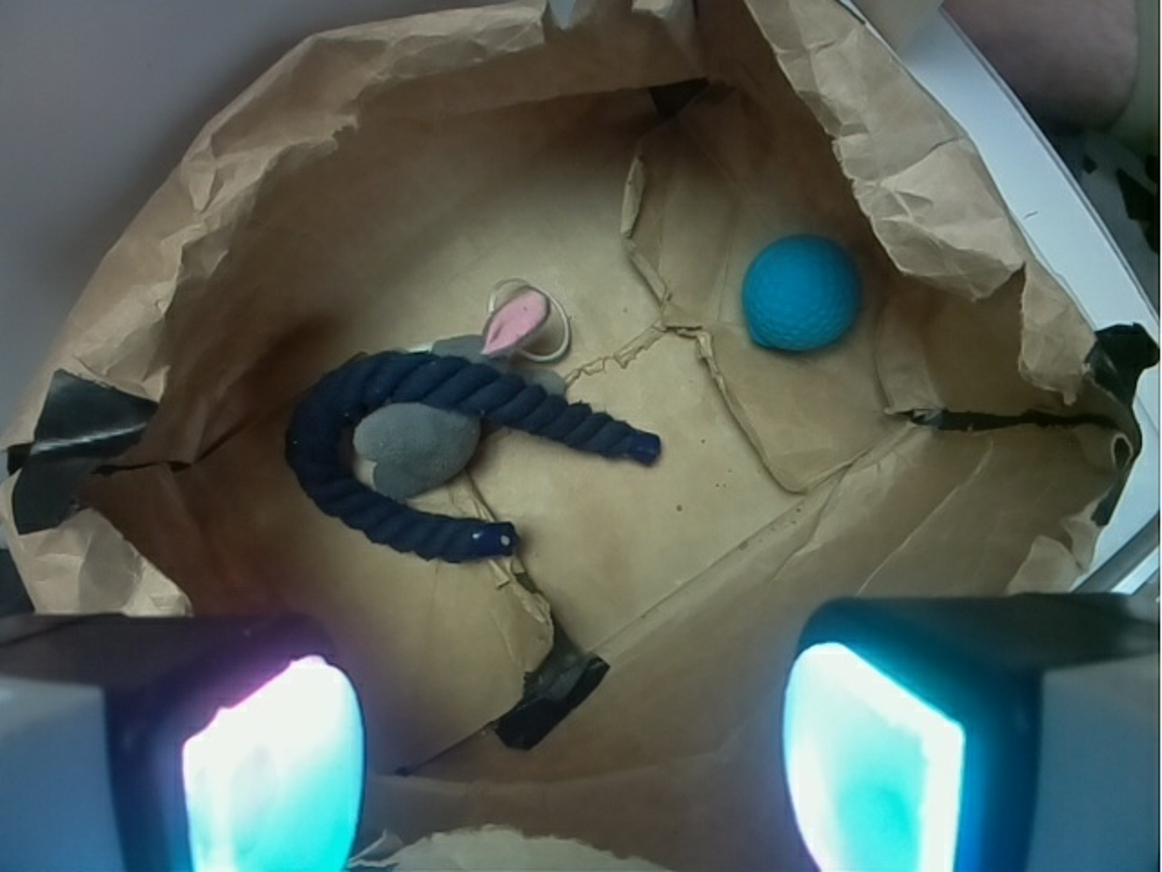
Prompt: More than 2 cm wide: is that true of the blue ball?
Options: Yes | No
Response: Yes

